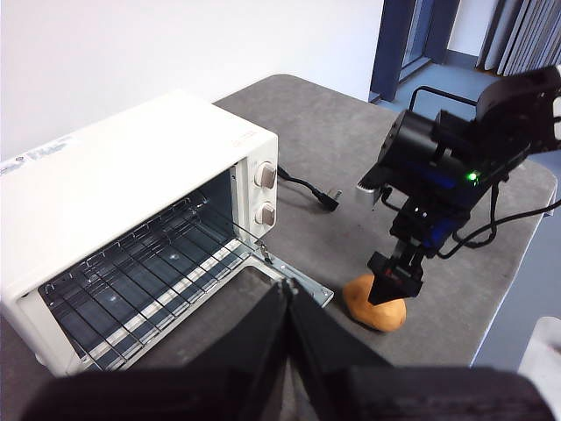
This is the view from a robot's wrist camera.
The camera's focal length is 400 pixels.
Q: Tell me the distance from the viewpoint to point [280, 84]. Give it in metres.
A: 1.186 metres
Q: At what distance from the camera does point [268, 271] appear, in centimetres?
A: 62.6 centimetres
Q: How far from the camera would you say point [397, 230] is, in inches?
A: 18.5 inches
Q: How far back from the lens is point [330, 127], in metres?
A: 0.994 metres
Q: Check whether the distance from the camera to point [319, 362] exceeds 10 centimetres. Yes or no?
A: No
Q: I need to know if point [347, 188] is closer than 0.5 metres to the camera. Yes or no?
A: No
